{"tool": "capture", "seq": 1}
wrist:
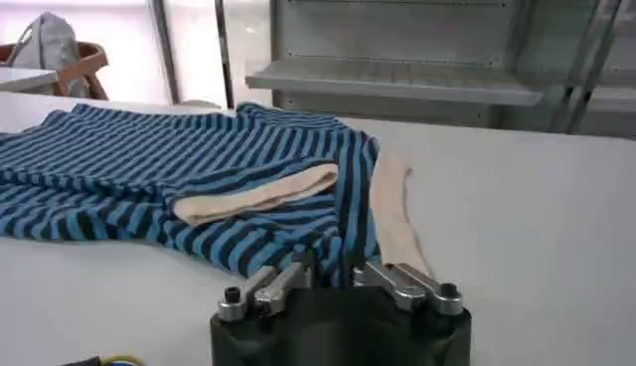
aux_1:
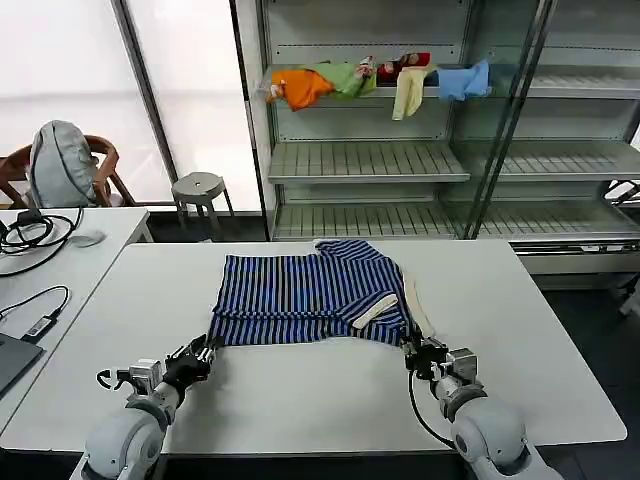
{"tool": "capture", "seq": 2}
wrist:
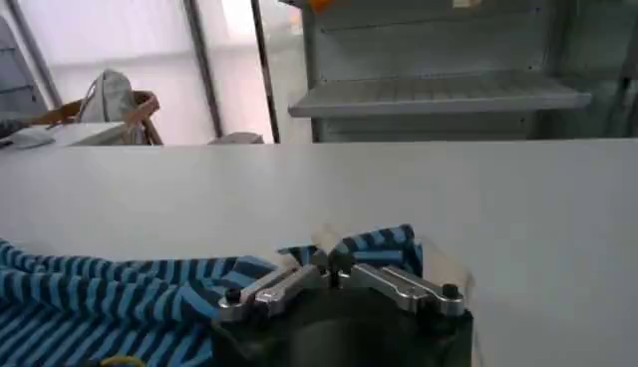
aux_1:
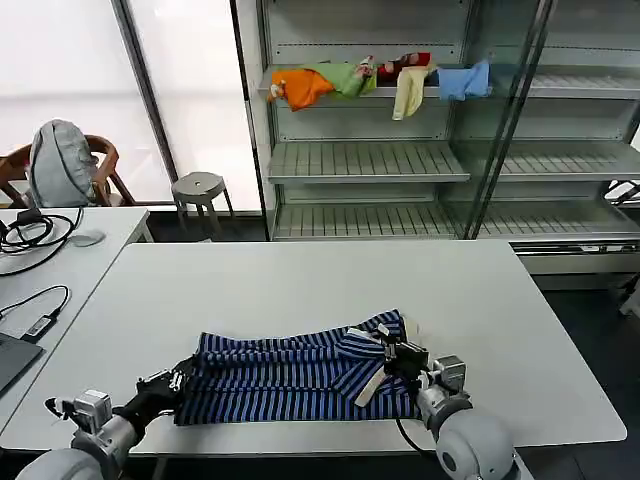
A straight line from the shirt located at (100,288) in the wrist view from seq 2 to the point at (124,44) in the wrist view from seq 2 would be 210.0 cm long.
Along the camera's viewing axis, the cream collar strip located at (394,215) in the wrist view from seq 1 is 28.8 cm out.
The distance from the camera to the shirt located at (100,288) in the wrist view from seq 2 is 26.2 cm.
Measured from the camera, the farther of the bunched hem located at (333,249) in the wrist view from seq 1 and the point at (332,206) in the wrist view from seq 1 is the point at (332,206) in the wrist view from seq 1.
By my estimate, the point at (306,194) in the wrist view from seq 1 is 31.8 cm from the camera.
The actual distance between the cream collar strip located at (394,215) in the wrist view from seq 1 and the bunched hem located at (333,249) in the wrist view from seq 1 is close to 7.7 cm.
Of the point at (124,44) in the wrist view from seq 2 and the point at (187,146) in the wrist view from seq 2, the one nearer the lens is the point at (187,146) in the wrist view from seq 2.
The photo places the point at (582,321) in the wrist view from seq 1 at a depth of 19.8 cm.
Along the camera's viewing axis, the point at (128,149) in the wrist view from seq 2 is 69.3 cm out.
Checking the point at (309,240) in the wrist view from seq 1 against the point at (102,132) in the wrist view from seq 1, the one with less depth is the point at (309,240) in the wrist view from seq 1.
